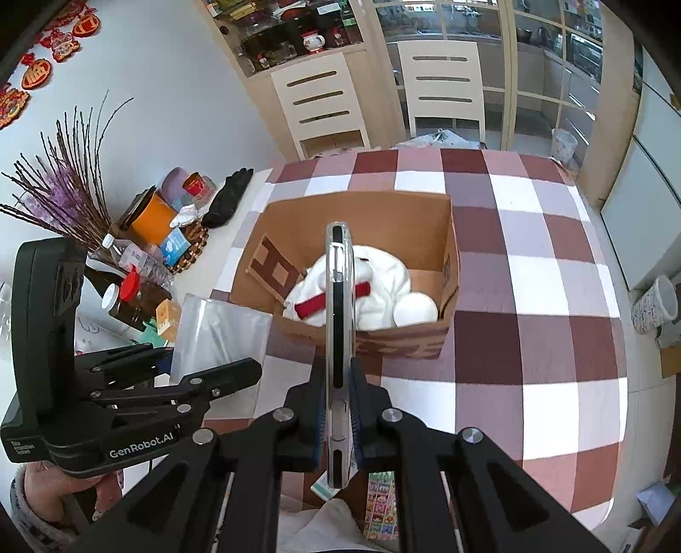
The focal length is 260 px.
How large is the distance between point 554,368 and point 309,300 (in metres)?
0.324

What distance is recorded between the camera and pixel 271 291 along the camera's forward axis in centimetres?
34.5

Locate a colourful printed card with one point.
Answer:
(381, 506)

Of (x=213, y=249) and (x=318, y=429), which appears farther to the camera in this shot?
(x=213, y=249)

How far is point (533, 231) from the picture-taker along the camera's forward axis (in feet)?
0.984

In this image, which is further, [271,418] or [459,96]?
[459,96]

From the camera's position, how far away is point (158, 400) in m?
0.113

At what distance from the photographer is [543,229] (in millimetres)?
293

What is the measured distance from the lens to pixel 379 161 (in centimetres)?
50.6

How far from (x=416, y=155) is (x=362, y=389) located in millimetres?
502

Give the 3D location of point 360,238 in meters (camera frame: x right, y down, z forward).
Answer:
(0.028, -0.066, 0.332)

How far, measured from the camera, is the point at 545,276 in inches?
10.62

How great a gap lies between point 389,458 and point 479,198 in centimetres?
42.0

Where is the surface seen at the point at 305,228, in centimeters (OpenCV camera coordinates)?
(-4.3, -8.1, 33.5)

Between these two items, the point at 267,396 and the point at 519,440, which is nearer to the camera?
the point at 519,440

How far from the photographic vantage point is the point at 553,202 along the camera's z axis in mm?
294

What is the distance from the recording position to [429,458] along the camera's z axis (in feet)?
0.195

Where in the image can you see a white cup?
(415, 309)

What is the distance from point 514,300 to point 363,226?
0.219 m
